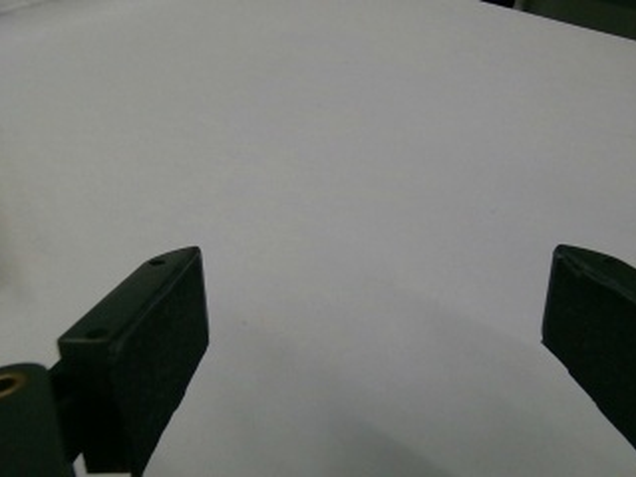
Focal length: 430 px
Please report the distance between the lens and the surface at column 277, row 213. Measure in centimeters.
Maybe 19.4 cm.

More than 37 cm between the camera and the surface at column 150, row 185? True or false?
False

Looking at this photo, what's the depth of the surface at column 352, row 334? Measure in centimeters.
It's roughly 15.4 cm from the lens.

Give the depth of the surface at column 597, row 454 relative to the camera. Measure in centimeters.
It's 12.8 cm away.

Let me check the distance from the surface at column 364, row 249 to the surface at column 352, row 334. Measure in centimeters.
The distance is about 4.0 cm.

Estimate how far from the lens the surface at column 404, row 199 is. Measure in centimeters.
20.1 cm or so.

